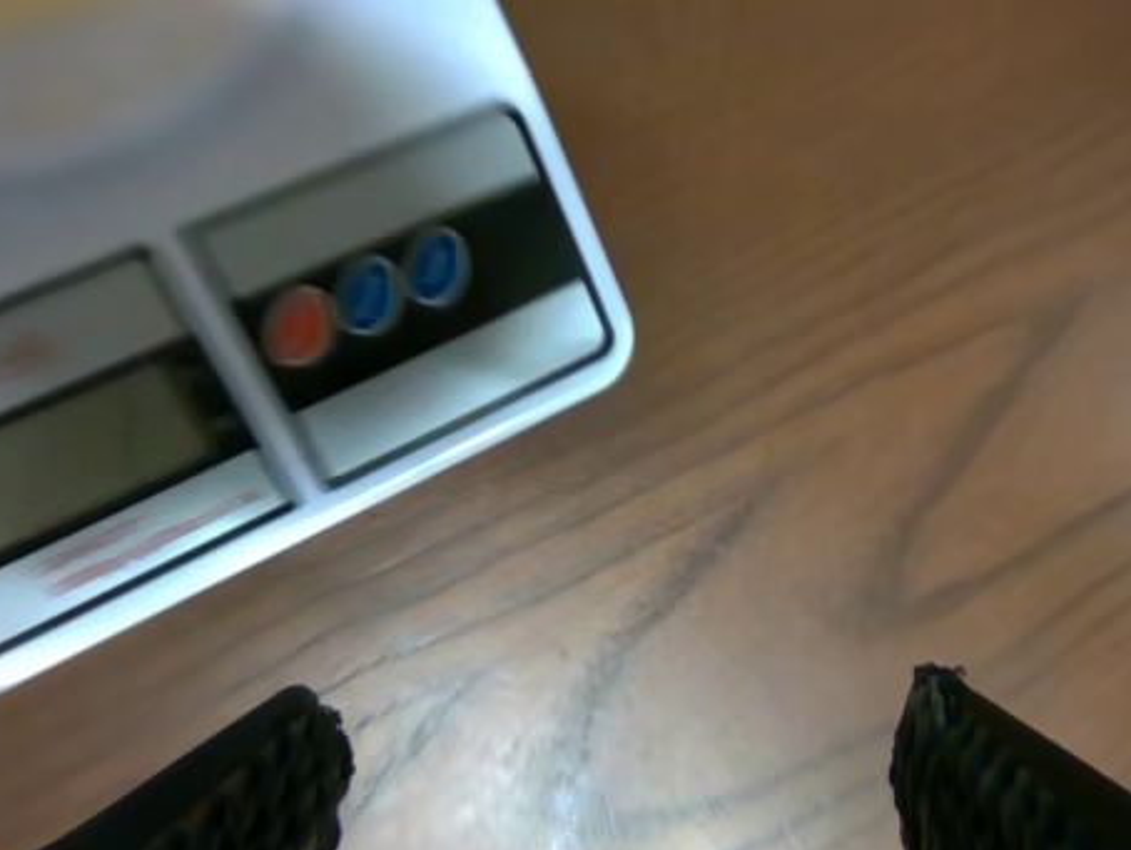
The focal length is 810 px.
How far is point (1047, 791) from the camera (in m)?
0.070
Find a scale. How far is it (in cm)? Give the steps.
Position in the image: (185, 332)
Opposite edges: (89, 123), (267, 557)
Apparent size = √((267 − 89)² + (557 − 123)²) = 469 px
Real size ≈ 8.3 cm
Distance = focal length × real size / apparent size = 810 × 8.3 / 469 = 14.3 cm
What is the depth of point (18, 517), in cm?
14.4
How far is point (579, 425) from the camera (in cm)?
19.0
